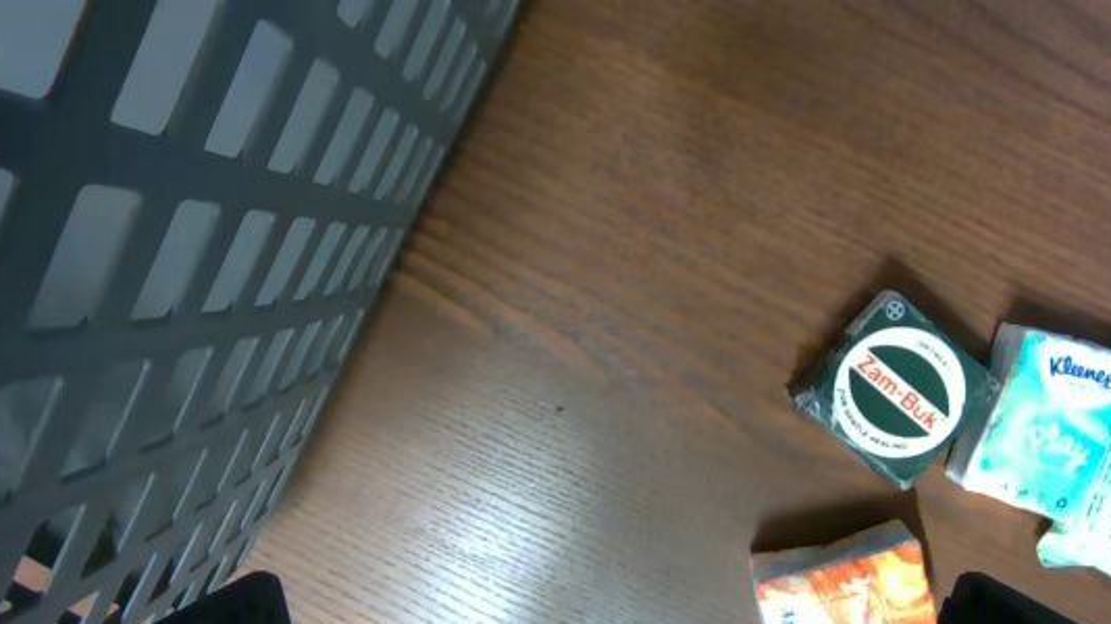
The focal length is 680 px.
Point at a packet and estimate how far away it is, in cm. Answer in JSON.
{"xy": [841, 591], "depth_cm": 28.8}
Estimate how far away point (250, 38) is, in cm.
12.9
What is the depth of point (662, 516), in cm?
32.6
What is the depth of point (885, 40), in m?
0.296
